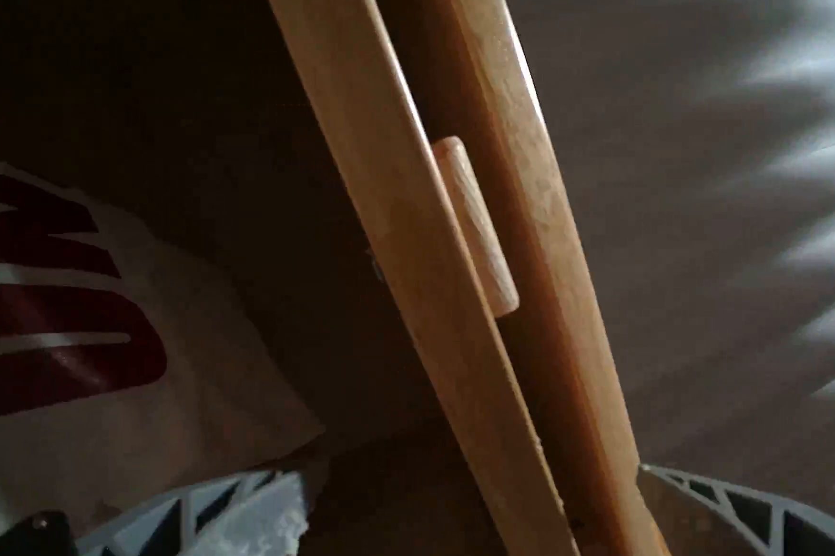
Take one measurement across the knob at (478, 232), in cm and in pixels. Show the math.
Physical span: about 4.0 cm
Edges: (444, 138), (508, 313)
Span in the image = sqrt((508 - 444)^2 + (313 - 138)^2) = 186 px
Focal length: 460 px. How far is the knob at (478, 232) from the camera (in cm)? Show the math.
Depth = focal length * physical span / span in the image = 460 * 4.0 / 186 = 9.9 cm
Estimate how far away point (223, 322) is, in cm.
20.4
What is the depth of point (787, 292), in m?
1.143
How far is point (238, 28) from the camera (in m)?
0.315
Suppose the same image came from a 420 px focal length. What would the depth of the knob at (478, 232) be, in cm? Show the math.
Depth = focal length * physical span / span in the image = 420 * 4.0 / 186 = 9.0 cm
